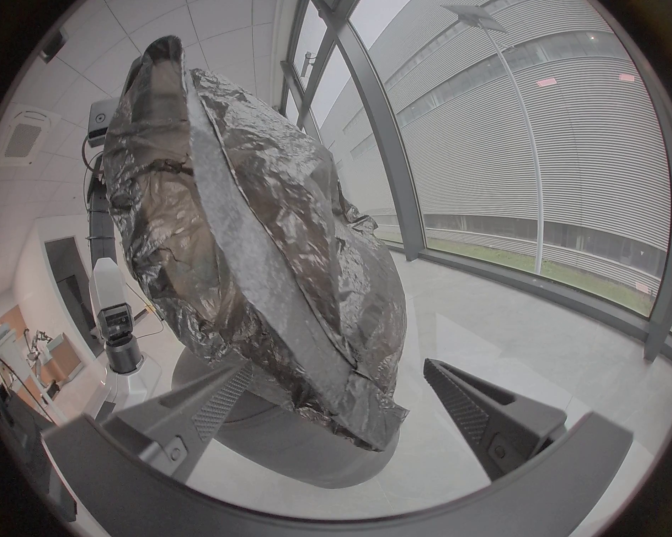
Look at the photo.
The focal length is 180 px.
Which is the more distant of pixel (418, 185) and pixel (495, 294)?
pixel (418, 185)
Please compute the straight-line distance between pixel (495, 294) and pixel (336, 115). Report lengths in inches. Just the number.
76.4
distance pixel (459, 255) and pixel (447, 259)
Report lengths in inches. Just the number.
3.2
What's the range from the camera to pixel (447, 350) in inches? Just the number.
22.2
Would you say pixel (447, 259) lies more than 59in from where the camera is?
nope
